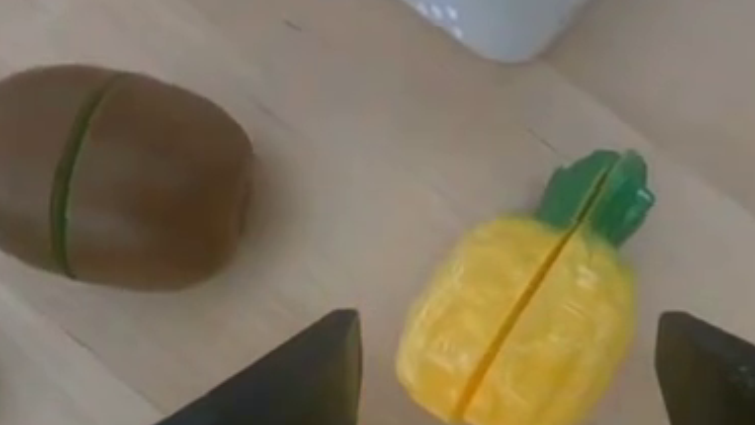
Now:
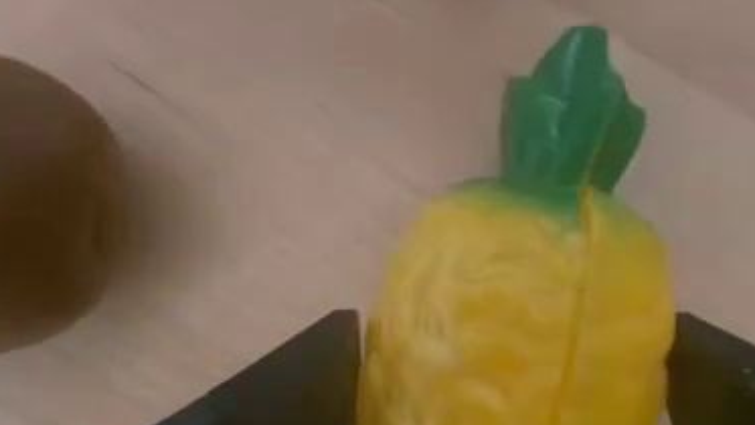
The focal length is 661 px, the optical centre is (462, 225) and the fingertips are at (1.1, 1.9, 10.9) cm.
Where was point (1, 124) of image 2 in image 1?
[195, 142]
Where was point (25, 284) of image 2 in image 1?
[196, 247]
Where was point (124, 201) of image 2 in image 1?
[254, 196]
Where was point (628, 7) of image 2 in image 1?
[627, 92]
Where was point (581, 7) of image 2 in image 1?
[595, 89]
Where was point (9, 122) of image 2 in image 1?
[200, 141]
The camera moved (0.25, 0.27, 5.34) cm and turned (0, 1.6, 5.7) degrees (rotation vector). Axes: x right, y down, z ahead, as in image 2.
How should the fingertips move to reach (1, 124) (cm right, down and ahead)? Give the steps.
Same point in image 1: (195, 142)
Lens distortion: small
Corrected for the turn = (195, 142) rotated by (0, -1.6, -5.7) degrees = (166, 169)
Parallax in x = 166 - 1 = 165 px
Pixels from centre = 166 - 462 = -296 px
Depth = (focal length × move right - pixels from centre × move ahead) / parallax = (661 × 0.25 - (-296) × 5.34) / 165 = (165.25 - (-1580.64)) / 165 = 1745.89 / 165 = 10.6 cm
Right of the camera = (x - centre x) × depth / focal length = (1 - 462) × 10.6 / 661 = -7.4 cm
Down from the camera = (y - centre y) × depth / focal length = (124 - 225) × 10.6 / 661 = -1.6 cm
From the fingertips = (right, down, depth) - fingertips = (-7.4, -1.6, 10.6) - (1.1, 1.9, 10.9) = (-8.5, -3.5, -0.3) cm
Between the fingers? no
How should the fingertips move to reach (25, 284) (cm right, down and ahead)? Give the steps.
Same point in image 1: (196, 247)
Lens distortion: small
Corrected for the turn = (196, 247) rotated by (0, -1.6, -5.7) degrees = (178, 275)
Parallax in x = 178 - 25 = 153 px
Pixels from centre = 178 - 462 = -284 px
Depth = (focal length × move right - pixels from centre × move ahead) / parallax = (661 × 0.25 - (-284) × 5.34) / 153 = (165.25 - (-1516.56)) / 153 = 1681.81 / 153 = 11.0 cm
Right of the camera = (x - centre x) × depth / focal length = (25 - 462) × 11.0 / 661 = -7.3 cm
Down from the camera = (y - centre y) × depth / focal length = (284 - 225) × 11.0 / 661 = 1.0 cm
From the fingertips = (right, down, depth) - fingertips = (-7.3, 1.0, 11.0) - (1.1, 1.9, 10.9) = (-8.4, -0.9, 0.1) cm
Between the fingers? no
